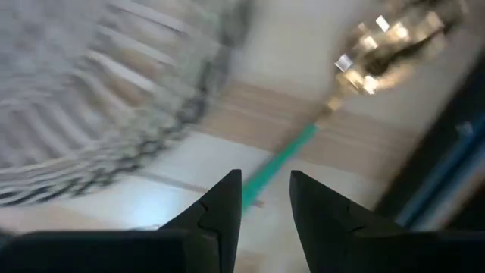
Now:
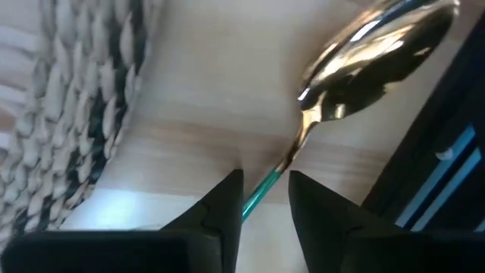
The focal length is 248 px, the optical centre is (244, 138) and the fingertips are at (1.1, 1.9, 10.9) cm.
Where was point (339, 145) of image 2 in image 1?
[369, 117]
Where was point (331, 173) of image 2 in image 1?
[360, 142]
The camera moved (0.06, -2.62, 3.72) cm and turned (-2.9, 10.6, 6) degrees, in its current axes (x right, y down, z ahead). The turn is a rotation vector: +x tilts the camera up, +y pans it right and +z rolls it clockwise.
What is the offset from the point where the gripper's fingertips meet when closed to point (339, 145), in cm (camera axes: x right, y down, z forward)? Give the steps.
Match in image 1: (369, 117)
Lens distortion: small
Corrected for the turn = (369, 117) rotated by (2.9, -10.6, -6) degrees = (313, 96)
Parallax in y = 96 - 145 = -49 px
Pixels from centre = 96 - 138 = -42 px
Depth = (focal length * move down - pixels from centre * move ahead) / parallax = (248 * (-2.62) - (-42) * 3.72) / (-49) = (-649.76 - (-156.24)) / (-49) = -493.52 / (-49) = 10.1 cm
Right of the camera = (x - centre x) * depth / focal length = (339 - 244) * 10.1 / 248 = 3.9 cm
Down from the camera = (y - centre y) * depth / focal length = (145 - 138) * 10.1 / 248 = 0.3 cm
Offset = (right, down, depth) - fingertips = (3.9, 0.3, 10.1) - (1.1, 1.9, 10.9) = (2.8, -1.6, -0.8) cm
Is that point where the fingertips would close? maybe
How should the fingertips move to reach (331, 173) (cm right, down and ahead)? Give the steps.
Match in image 1: (360, 142)
Lens distortion: small
Corrected for the turn = (360, 142) rotated by (2.9, -10.6, -6) degrees = (307, 120)
Parallax in y = 120 - 173 = -53 px
Pixels from centre = 120 - 138 = -18 px
Depth = (focal length * move down - pixels from centre * move ahead) / parallax = (248 * (-2.62) - (-18) * 3.72) / (-53) = (-649.76 - (-66.96)) / (-53) = -582.8 / (-53) = 11.0 cm
Right of the camera = (x - centre x) * depth / focal length = (331 - 244) * 11.0 / 248 = 3.9 cm
Down from the camera = (y - centre y) * depth / focal length = (173 - 138) * 11.0 / 248 = 1.6 cm
Offset = (right, down, depth) - fingertips = (3.9, 1.6, 11.0) - (1.1, 1.9, 10.9) = (2.8, -0.3, 0.1) cm
Is that point where the fingertips would close? maybe
